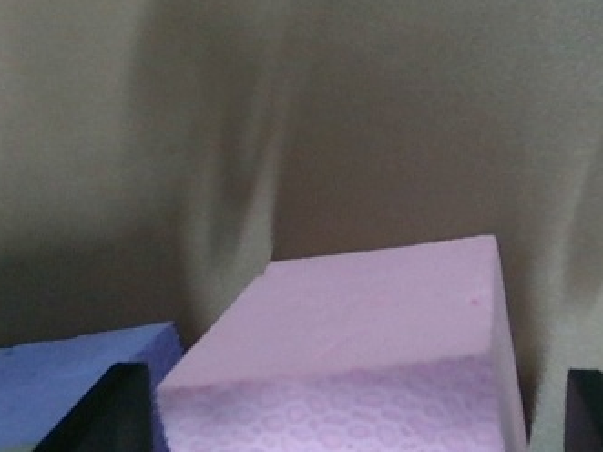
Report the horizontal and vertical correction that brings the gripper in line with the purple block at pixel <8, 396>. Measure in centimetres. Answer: left by 8.4 and up by 0.1
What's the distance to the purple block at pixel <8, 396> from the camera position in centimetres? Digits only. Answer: 16.6
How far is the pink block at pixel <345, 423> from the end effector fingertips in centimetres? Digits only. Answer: 4.7
